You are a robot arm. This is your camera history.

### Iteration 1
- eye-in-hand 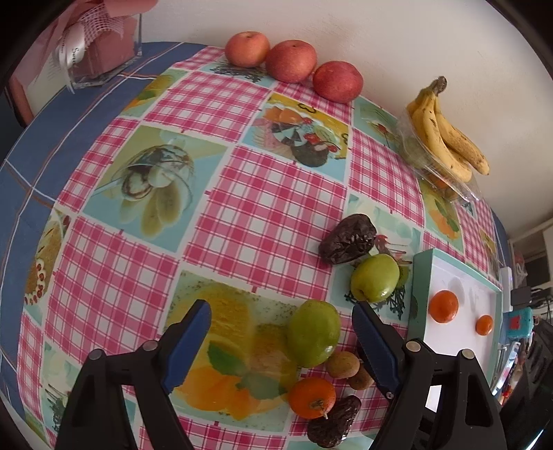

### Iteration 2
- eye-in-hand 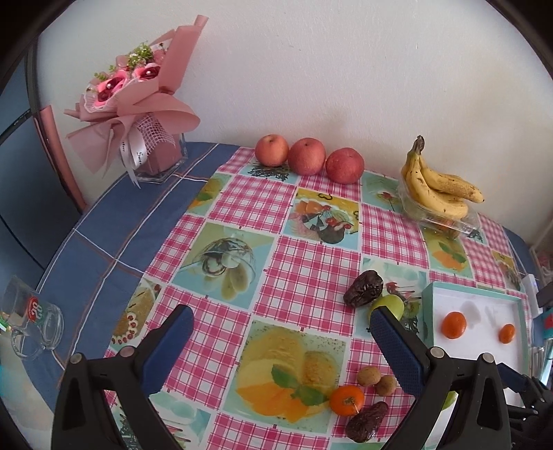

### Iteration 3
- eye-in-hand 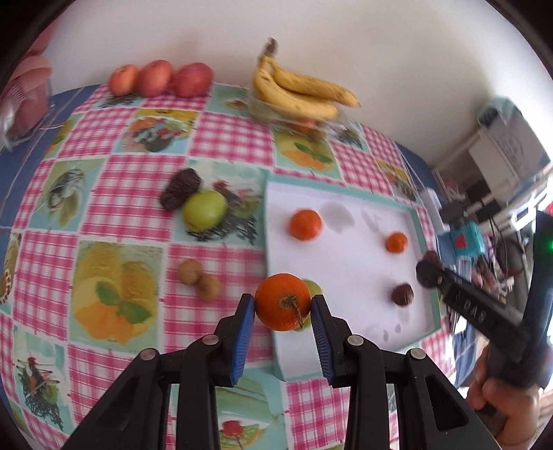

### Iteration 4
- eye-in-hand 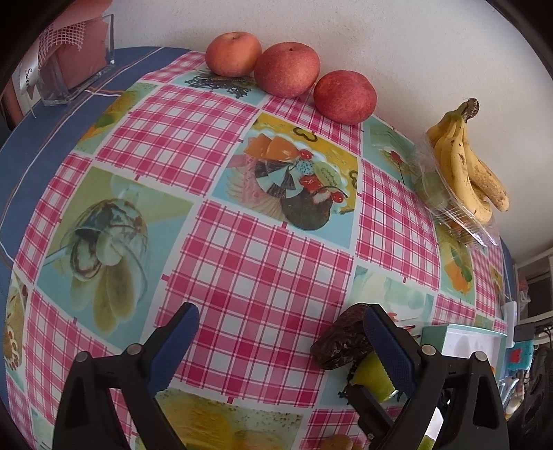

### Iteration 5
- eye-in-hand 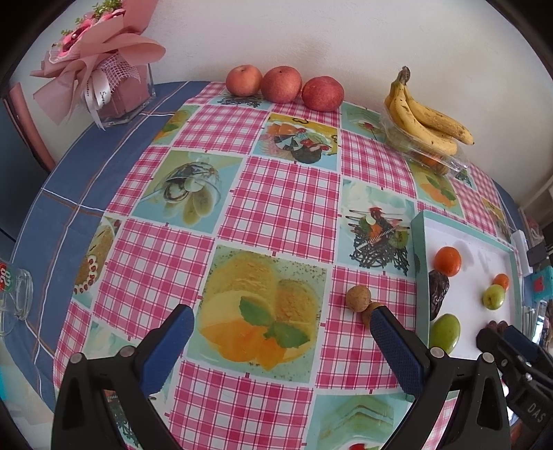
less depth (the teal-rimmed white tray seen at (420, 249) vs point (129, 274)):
Point (129, 274)
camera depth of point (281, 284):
198 mm
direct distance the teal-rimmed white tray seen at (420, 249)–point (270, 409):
231 mm
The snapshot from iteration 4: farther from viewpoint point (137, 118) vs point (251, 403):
Point (137, 118)
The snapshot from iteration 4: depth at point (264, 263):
143 mm
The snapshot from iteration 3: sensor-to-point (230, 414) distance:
156 mm
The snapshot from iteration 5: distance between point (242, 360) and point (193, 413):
74 mm
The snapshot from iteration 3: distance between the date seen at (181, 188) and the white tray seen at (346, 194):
223 mm
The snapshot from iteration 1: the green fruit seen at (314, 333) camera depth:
132 mm
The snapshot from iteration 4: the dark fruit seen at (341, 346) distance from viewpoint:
119 mm
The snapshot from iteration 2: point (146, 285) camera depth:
250 mm
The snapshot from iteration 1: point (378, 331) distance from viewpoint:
80 mm
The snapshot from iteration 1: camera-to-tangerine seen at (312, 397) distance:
120 mm
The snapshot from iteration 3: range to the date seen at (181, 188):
209 mm
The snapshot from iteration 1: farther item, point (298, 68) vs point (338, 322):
Point (298, 68)
